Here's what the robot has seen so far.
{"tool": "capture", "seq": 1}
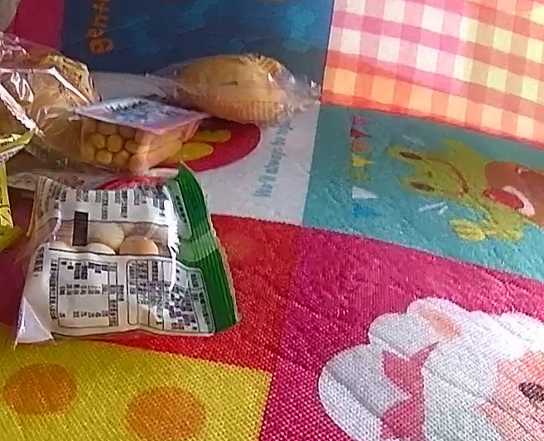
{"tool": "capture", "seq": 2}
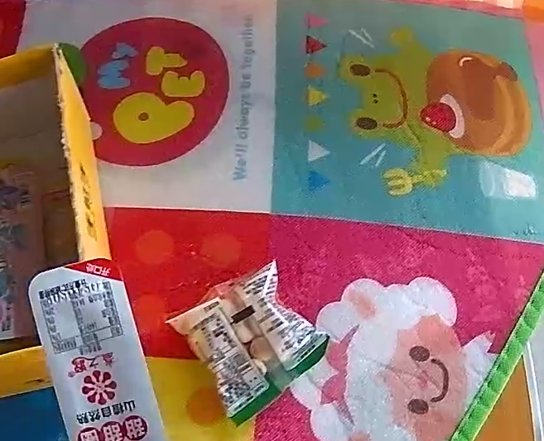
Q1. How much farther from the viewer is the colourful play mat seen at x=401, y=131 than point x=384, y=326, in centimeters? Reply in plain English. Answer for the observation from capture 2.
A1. The gap is 5.9 cm.

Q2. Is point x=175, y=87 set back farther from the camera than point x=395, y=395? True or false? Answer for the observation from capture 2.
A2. true

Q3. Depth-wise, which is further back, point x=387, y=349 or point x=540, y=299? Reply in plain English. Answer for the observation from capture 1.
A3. Probably point x=540, y=299.

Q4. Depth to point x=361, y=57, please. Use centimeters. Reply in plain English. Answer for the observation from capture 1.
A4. Looks like 43.4 cm.

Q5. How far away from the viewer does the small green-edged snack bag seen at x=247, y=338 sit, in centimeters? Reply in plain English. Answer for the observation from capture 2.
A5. The small green-edged snack bag seen at x=247, y=338 sits about 33.8 cm away.

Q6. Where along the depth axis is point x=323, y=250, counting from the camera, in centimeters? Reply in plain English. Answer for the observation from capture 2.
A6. Approximately 37.4 cm.

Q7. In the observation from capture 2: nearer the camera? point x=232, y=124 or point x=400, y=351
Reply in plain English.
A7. That's point x=400, y=351.

